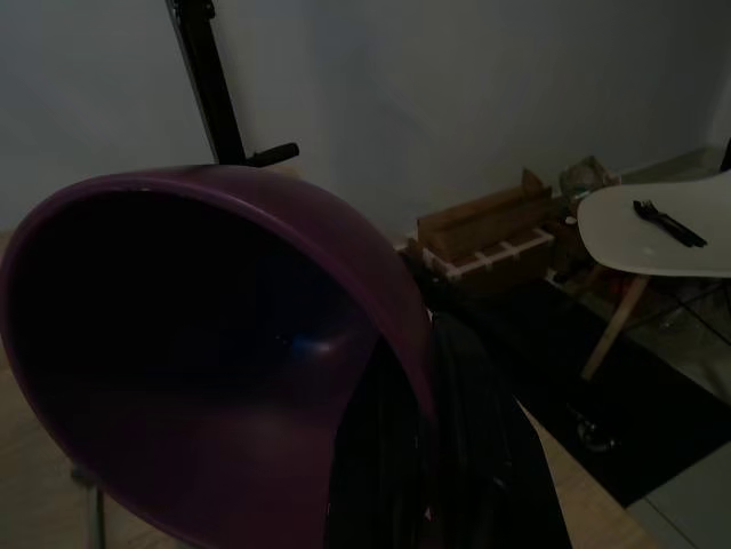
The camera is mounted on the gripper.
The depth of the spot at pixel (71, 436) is 0.09 m.
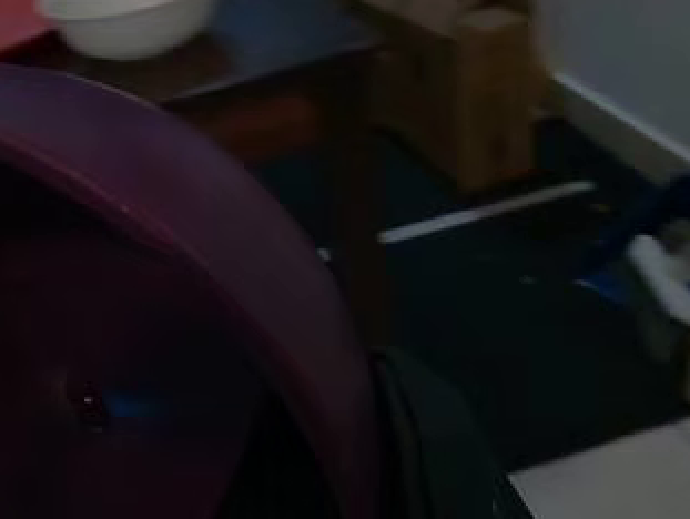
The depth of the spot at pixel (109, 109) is 0.07 m.
